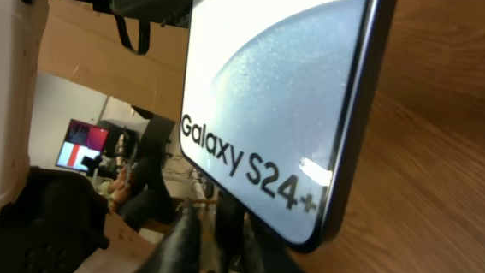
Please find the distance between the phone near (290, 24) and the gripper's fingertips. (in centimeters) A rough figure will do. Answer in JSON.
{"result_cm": 7}

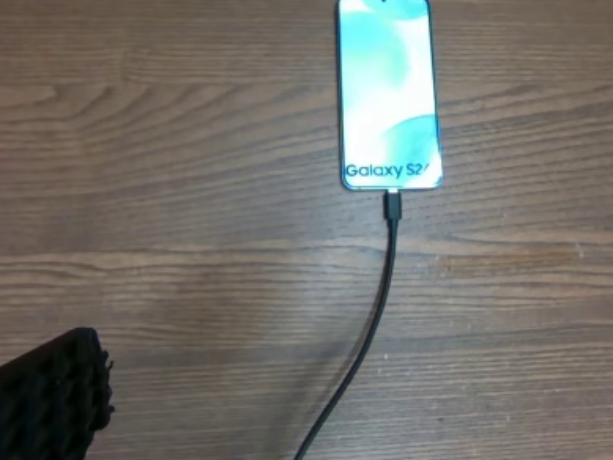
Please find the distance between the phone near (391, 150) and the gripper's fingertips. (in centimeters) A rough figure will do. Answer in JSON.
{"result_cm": 30}

